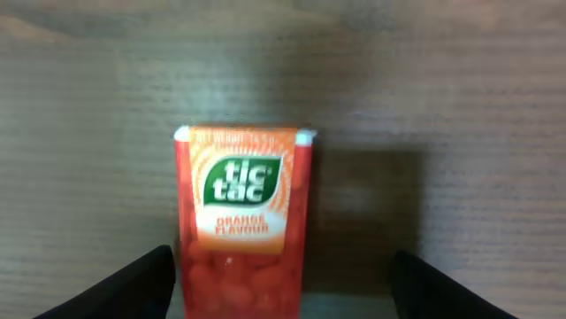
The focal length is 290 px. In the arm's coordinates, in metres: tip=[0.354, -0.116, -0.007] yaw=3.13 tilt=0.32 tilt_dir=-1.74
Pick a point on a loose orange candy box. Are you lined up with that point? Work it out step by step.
Loose orange candy box: pixel (243, 221)
Going straight down, the gripper lands at: (277, 266)
Error right in the picture ≈ -0.009 m
Error up in the picture ≈ 0.021 m
Picture right, in the arm's axes = (cos(yaw), sin(yaw)) = (cos(3.13), sin(3.13)) = (-1.000, 0.012)
Picture up, in the arm's axes = (-sin(yaw), cos(yaw)) = (-0.012, -1.000)
Move = error right × picture right + error up × picture up = -0.009 × (-1.000, 0.012) + 0.021 × (-0.012, -1.000) = (0.009, -0.021) m
Target = tip + move = (0.354, -0.116) + (0.009, -0.021) = (0.363, -0.137) m
Length of the move = √(0.009² + (-0.021)²) = 0.023 m
Lined up (within 0.02 m)? 0.023 ≥ 0.02, so no
